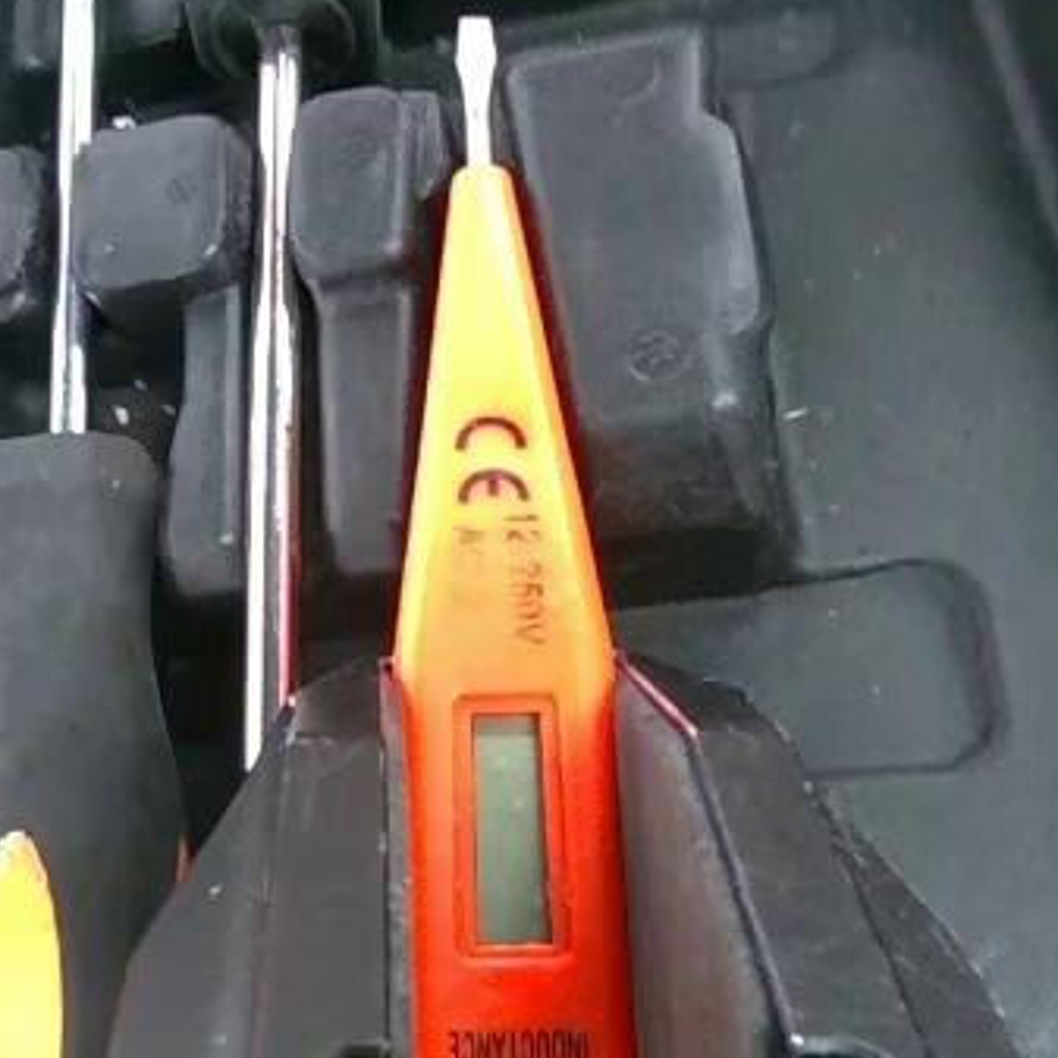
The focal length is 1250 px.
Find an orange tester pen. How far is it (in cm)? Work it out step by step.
Location: (500, 789)
Opposite edges: (400, 686), (613, 680)
Apparent size = √((613 − 400)² + (686 − 680)²) = 213 px
Real size ≈ 1.6 cm
Depth = focal length × real size / apparent size = 1250 × 1.6 / 213 = 9.4 cm
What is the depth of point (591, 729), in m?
0.09
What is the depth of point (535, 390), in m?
0.10
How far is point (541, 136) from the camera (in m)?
0.11
